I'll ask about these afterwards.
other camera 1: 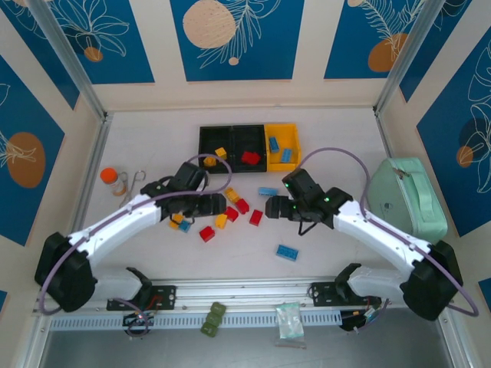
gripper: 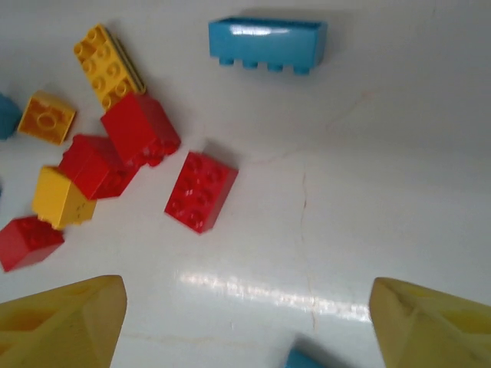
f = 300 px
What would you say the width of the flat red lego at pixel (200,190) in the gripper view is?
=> approx. 35 mm
